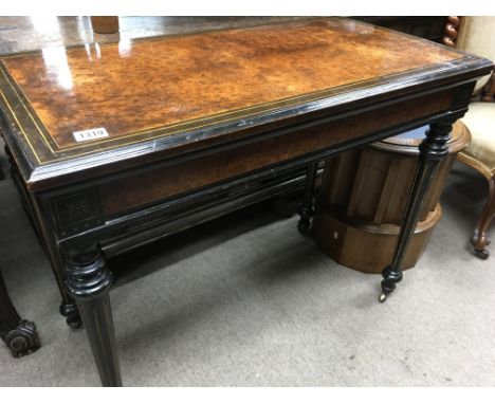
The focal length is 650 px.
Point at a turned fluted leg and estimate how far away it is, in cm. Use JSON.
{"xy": [49, 249], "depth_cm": 146.9}
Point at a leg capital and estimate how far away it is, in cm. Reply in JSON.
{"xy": [87, 272], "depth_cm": 107.3}
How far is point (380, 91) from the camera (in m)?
1.227
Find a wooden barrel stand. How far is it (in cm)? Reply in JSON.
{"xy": [378, 201], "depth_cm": 171.9}
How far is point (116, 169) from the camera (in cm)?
100.4
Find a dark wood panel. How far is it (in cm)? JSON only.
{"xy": [261, 155], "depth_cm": 116.0}
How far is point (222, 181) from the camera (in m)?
1.141
